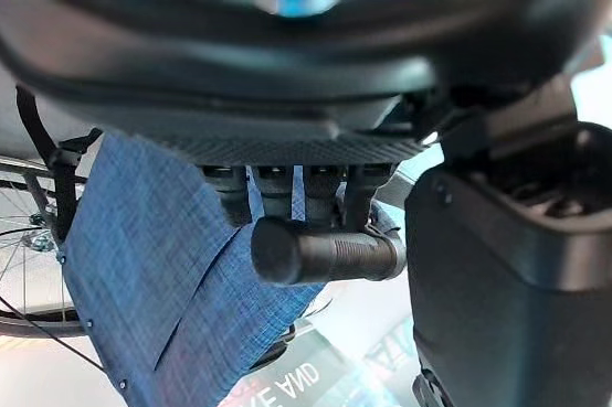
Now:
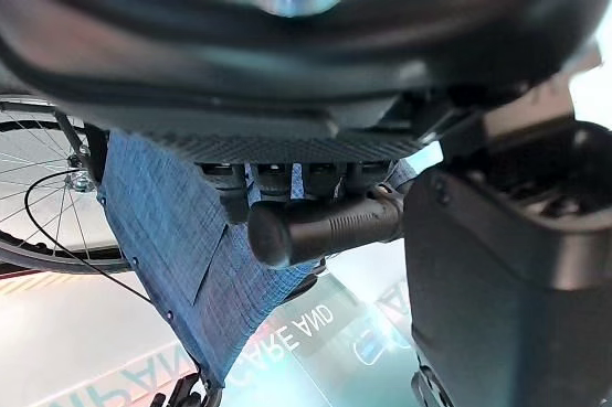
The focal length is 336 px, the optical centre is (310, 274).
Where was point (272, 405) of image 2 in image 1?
out of view
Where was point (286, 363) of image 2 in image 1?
out of view
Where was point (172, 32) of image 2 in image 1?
on the gripper
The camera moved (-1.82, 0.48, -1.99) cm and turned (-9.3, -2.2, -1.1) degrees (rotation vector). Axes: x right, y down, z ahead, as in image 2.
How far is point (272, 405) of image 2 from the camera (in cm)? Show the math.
In image 1: out of view, so can't triangulate
Depth ≈ 130.0 cm
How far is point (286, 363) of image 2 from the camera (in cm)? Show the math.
In image 1: out of view, so can't triangulate
Depth ≈ 148.1 cm
